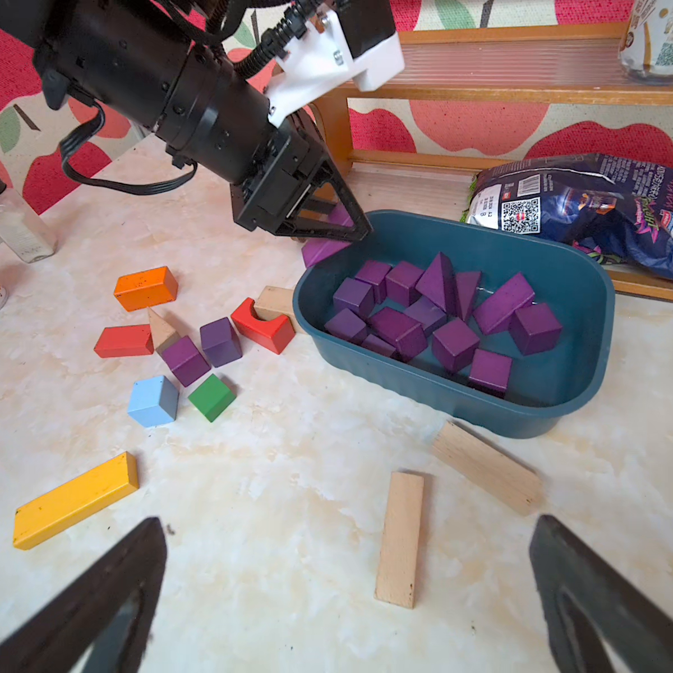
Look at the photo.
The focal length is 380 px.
I need the approach-axis distance from the fingertips to the loose blocks near <152, 402>.
A. 40.4 centimetres
B. 20.3 centimetres
Answer: B
hmm, the loose blocks near <152, 402>... left of my hand or right?
A. left
B. right
Answer: A
